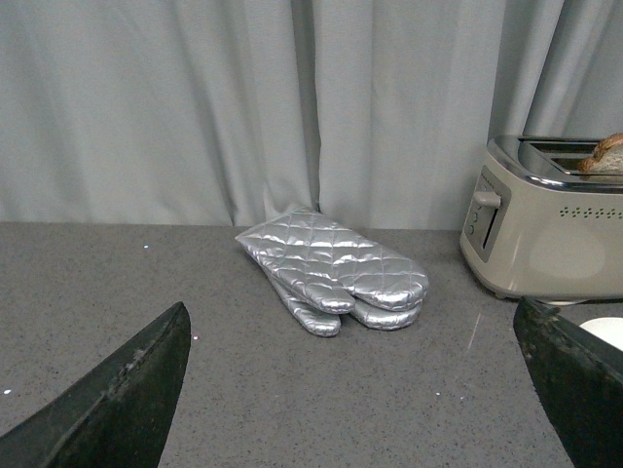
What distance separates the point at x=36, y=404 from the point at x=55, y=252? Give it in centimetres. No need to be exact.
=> 30 cm
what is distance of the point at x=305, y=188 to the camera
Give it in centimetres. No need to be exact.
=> Around 65 cm.
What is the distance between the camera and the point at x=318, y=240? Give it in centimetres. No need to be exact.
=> Around 60 cm.
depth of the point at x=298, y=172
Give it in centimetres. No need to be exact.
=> The depth is 63 cm.
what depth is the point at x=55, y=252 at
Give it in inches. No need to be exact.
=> It's roughly 24 in from the lens.
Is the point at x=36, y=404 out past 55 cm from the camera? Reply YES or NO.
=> NO
